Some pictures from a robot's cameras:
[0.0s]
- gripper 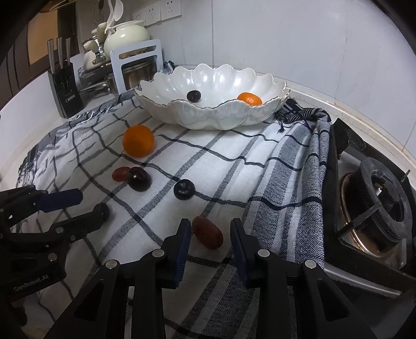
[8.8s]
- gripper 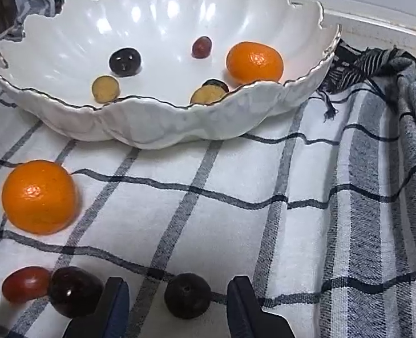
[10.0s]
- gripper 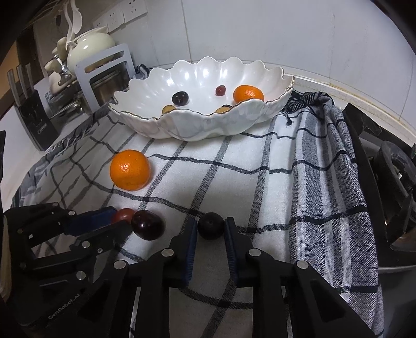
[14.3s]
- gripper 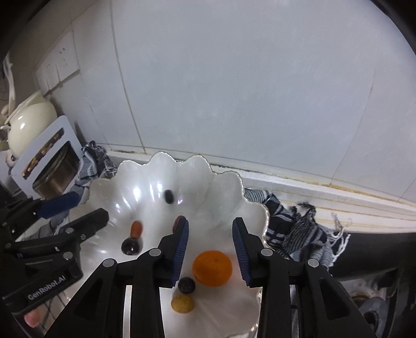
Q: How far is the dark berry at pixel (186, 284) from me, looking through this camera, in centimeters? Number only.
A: 16.1
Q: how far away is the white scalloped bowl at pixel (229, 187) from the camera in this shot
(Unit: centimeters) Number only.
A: 21.6
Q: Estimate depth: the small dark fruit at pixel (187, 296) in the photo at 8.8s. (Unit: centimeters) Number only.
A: 15.3
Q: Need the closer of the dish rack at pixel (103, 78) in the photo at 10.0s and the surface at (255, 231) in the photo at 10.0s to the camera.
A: surface at (255, 231) in the photo at 10.0s
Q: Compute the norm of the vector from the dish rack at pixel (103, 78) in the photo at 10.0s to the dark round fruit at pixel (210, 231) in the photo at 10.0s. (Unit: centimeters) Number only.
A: 45.0
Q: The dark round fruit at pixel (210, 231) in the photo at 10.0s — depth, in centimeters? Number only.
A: 11.6
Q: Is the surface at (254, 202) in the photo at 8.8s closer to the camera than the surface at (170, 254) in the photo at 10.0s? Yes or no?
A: No.
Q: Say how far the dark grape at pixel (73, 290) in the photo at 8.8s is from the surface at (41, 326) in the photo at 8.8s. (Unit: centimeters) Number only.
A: 3.2
